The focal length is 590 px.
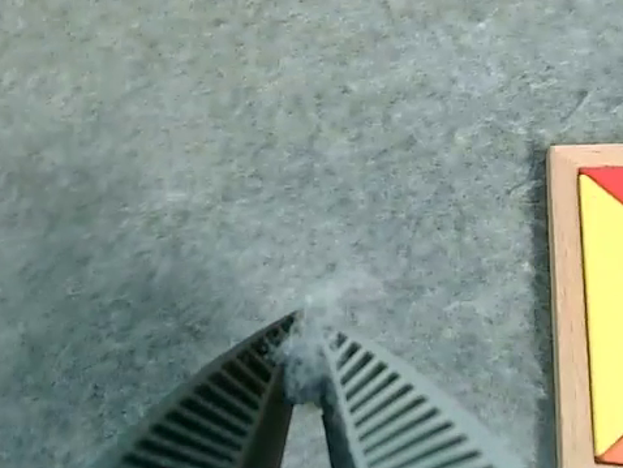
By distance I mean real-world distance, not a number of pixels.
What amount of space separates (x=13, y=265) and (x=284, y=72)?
14.8 centimetres

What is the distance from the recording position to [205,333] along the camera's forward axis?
233mm

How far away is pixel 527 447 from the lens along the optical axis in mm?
193

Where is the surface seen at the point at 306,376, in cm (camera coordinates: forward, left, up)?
(11.8, 0.1, -2.9)

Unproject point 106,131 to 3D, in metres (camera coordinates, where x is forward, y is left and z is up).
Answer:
(0.276, 0.095, 0.048)

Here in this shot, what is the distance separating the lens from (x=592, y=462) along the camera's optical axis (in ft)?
0.591

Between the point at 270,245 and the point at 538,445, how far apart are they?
0.396 feet

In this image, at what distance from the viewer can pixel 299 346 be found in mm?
121

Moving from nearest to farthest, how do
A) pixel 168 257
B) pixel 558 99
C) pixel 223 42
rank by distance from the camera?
pixel 558 99
pixel 168 257
pixel 223 42

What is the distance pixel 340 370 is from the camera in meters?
0.110

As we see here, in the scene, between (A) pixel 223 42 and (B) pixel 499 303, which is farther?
(A) pixel 223 42

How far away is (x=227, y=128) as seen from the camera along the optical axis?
261 millimetres

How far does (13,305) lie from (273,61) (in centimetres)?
15.6

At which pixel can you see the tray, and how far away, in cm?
(563, 316), 19.6 cm

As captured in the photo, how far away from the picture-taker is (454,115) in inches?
9.33

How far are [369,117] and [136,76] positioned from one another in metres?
0.116

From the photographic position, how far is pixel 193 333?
234 mm

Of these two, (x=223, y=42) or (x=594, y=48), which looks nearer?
(x=594, y=48)
